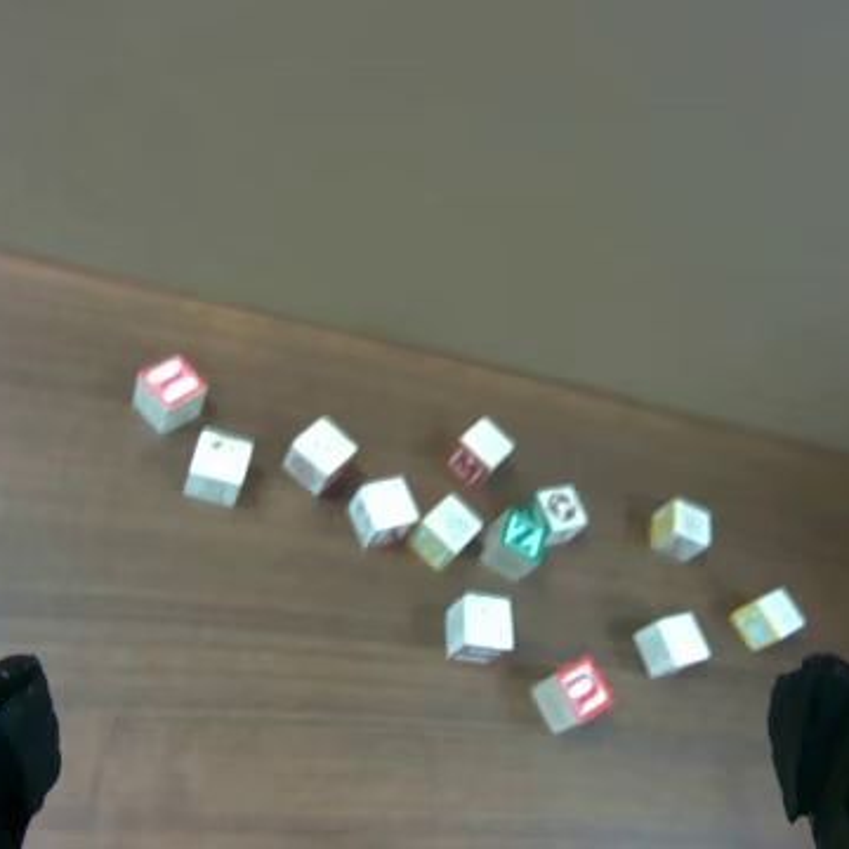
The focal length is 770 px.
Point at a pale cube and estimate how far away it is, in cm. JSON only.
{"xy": [222, 451], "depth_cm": 44.8}
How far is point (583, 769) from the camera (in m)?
0.45
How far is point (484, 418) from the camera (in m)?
0.54
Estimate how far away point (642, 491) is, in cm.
60.3
